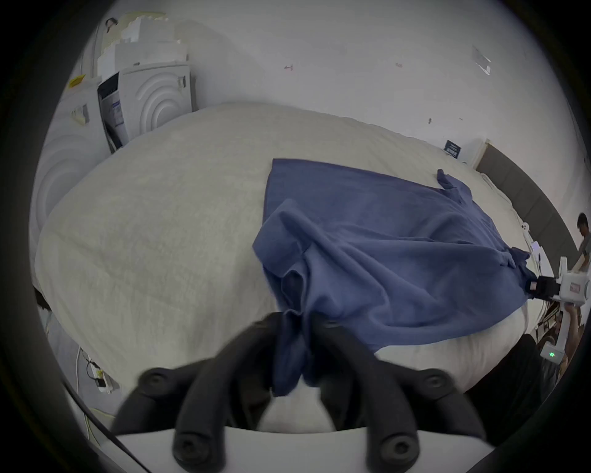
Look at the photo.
Work out which of pixel (261, 313) and pixel (260, 198) is closer to the camera.
1. pixel (261, 313)
2. pixel (260, 198)
=> 1
depth from camera for pixel (215, 175)
1. 6 inches
2. 10 inches
=> 2
Distance, pixel (260, 198) to pixel (300, 147)?
1. 8 inches
2. 4 inches
=> 1
Pixel (300, 147) — depth?
1. 26 inches
2. 13 inches
=> 2
